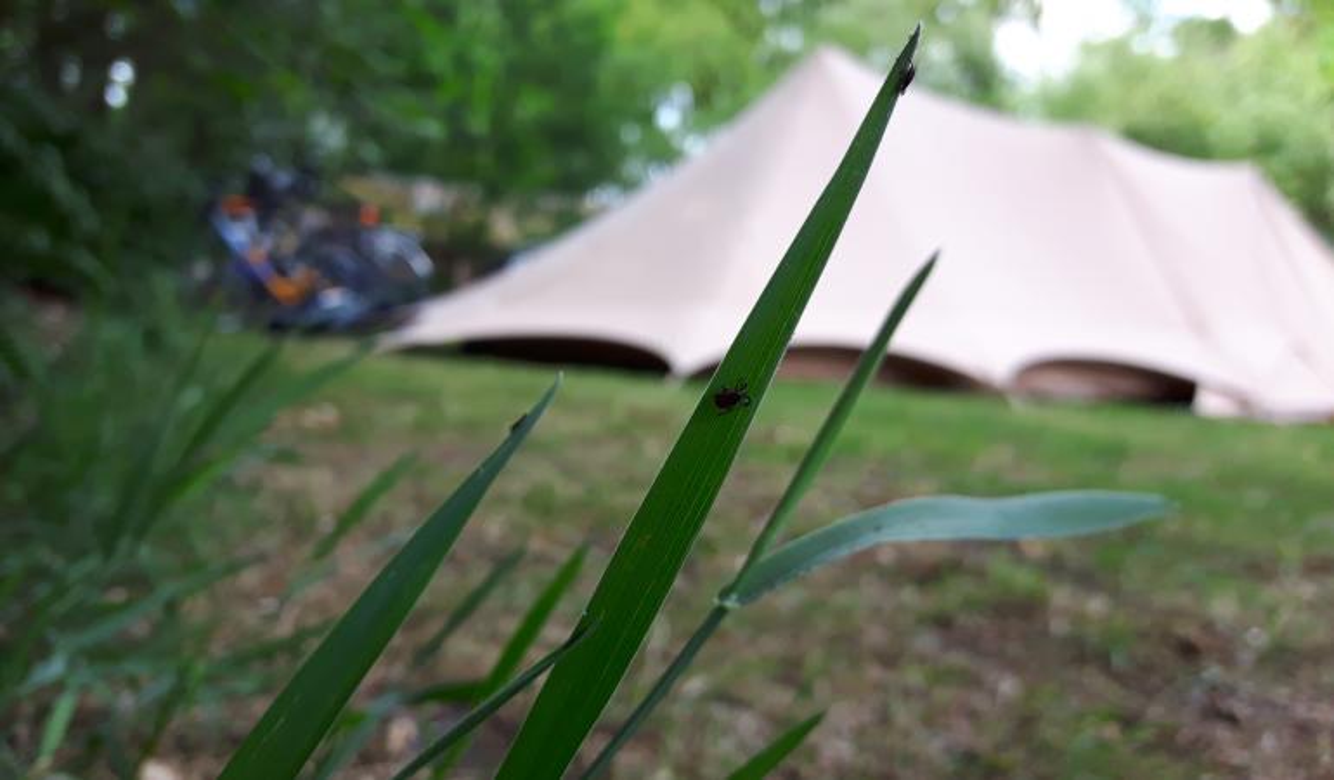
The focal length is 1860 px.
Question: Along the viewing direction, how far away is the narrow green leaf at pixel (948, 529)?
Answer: Roughly 294 mm.

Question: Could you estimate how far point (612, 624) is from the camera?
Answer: The depth is 282 mm.

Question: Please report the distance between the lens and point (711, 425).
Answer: It's roughly 282 mm from the lens.

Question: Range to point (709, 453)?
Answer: About 282 mm.

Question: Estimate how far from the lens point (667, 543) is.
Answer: It's roughly 282 mm from the lens.

